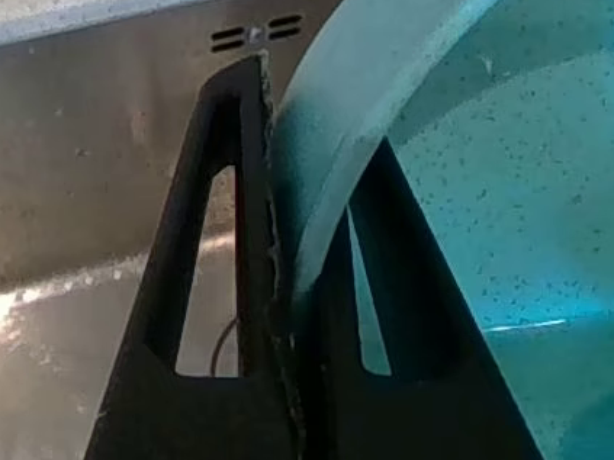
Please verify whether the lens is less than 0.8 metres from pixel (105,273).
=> Yes.
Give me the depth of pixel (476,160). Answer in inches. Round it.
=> 6 inches or so.
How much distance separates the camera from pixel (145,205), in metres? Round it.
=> 0.56 metres, roughly.
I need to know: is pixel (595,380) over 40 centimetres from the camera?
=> No.
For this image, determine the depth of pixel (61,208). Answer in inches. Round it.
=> The camera is 21 inches from pixel (61,208).
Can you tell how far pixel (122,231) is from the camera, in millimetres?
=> Close to 571 millimetres.
